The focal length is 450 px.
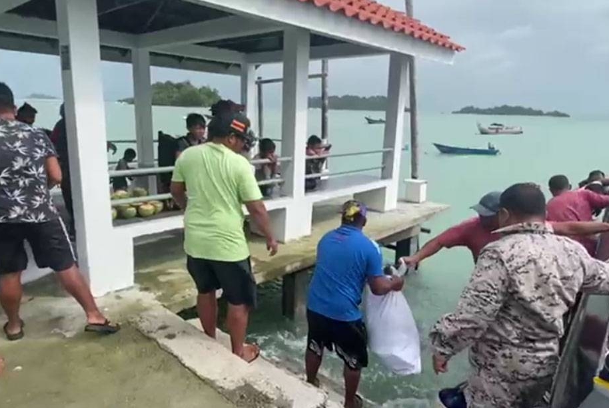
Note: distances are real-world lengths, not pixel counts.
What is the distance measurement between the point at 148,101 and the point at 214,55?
1433 millimetres

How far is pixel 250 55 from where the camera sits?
840 cm

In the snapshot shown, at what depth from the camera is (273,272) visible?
15.9 ft

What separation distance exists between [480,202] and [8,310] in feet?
10.8

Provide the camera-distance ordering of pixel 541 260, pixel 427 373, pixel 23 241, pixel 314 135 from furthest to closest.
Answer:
pixel 314 135, pixel 427 373, pixel 23 241, pixel 541 260

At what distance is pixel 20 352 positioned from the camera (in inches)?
112

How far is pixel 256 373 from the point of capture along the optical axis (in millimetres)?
2603

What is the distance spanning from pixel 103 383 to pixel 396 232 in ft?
16.7

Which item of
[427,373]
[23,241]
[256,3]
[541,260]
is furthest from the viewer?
[427,373]

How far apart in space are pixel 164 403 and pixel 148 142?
238 inches

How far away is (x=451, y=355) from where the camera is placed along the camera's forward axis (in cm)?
216

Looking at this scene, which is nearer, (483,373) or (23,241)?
(483,373)

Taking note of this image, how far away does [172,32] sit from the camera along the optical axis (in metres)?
5.97

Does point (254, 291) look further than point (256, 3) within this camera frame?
No

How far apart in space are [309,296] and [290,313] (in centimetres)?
279

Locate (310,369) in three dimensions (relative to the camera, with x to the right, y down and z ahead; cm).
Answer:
(5, 126, 344)

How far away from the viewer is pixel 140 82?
720 cm

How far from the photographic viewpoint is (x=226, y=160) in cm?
282

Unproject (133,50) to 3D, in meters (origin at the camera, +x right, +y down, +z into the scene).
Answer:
(-2.60, -2.34, 6.83)

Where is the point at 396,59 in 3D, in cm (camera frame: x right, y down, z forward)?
(141, -222, 692)

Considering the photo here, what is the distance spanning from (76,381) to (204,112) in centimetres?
507

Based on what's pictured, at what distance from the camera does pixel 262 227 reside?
9.64 feet

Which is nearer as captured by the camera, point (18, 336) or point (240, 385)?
point (240, 385)
